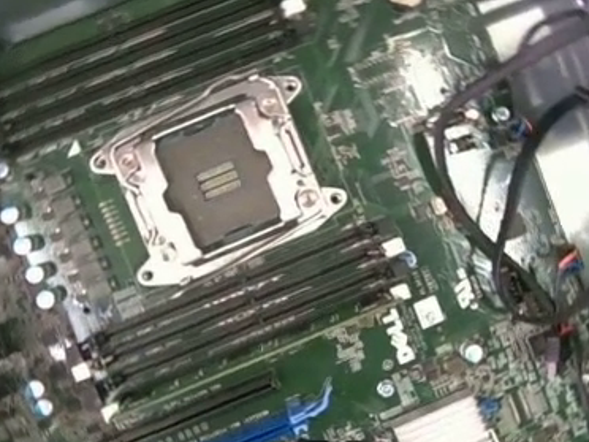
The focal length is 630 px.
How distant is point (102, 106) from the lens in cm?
28.6

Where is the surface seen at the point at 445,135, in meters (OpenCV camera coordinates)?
(0.071, -0.040, 0.293)

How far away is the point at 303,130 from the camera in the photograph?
0.292 metres

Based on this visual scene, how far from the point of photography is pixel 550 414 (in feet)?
0.982

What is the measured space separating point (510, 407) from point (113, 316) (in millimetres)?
195

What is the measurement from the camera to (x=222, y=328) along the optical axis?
0.291 metres

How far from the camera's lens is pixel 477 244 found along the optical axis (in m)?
0.291

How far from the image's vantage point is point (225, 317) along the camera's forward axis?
0.956ft

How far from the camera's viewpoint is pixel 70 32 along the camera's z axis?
28.6 centimetres

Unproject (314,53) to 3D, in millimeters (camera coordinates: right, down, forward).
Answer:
(9, -78, 291)

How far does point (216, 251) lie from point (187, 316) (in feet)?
0.111

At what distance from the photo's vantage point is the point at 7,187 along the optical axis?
0.942ft

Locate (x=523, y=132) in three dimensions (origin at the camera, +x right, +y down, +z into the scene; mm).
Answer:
(103, -40, 278)

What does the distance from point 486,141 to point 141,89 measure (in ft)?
0.534

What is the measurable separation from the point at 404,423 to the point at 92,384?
0.477ft

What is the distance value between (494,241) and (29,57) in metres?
0.226

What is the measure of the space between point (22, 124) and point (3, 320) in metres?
0.091

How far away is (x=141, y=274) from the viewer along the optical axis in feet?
0.950
